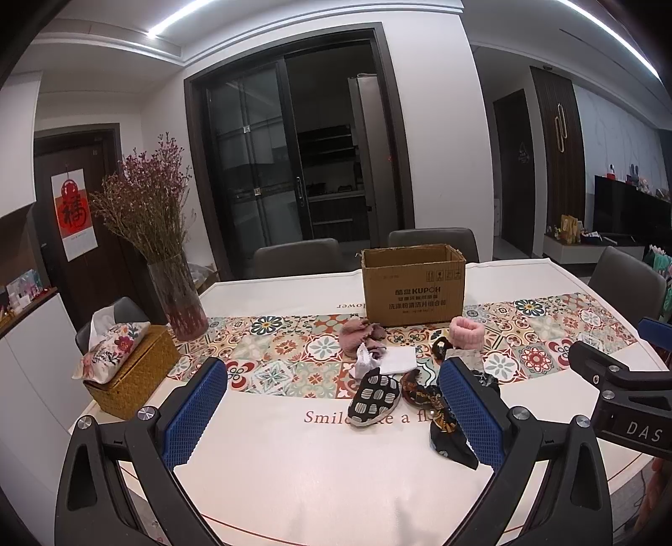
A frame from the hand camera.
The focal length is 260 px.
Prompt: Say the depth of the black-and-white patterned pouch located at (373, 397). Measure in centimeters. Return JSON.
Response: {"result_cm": 36.3}

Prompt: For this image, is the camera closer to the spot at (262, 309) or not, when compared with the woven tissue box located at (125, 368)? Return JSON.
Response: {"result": false}

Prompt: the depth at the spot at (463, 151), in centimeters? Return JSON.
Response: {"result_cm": 135.7}

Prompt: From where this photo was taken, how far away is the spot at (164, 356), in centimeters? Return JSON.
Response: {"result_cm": 52.5}

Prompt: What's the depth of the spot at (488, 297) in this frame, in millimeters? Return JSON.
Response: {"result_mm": 635}

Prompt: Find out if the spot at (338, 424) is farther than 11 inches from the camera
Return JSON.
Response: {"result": true}

